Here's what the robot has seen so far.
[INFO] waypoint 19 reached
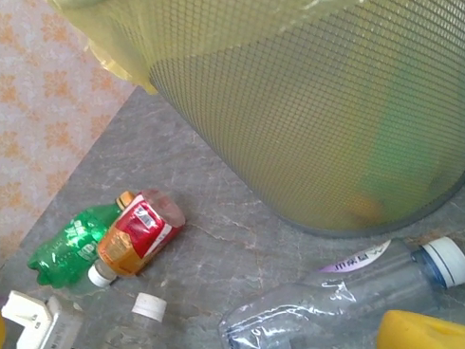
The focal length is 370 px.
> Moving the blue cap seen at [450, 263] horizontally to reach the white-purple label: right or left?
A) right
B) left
B)
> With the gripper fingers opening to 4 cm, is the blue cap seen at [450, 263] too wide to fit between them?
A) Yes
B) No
B)
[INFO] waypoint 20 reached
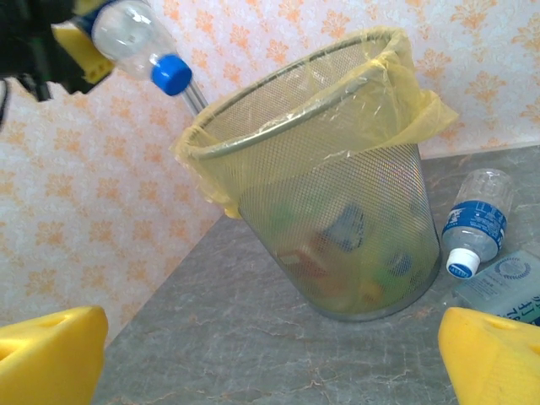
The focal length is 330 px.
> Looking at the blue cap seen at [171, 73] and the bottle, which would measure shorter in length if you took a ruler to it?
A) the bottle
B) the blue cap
B)
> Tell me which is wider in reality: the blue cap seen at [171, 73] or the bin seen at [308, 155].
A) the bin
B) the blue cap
A)
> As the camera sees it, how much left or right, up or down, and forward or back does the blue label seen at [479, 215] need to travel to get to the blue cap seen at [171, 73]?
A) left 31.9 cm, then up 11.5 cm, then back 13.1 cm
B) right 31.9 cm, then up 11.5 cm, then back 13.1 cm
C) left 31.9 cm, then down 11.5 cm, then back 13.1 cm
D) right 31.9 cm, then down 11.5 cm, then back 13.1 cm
A)
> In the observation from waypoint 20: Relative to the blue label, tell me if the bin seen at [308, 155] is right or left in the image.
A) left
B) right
A)
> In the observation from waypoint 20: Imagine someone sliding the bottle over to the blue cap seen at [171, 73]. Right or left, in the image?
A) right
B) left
B)
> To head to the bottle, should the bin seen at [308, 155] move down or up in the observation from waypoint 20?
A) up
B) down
B)
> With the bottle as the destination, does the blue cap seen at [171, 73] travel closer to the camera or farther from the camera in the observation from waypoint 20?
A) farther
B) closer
A)
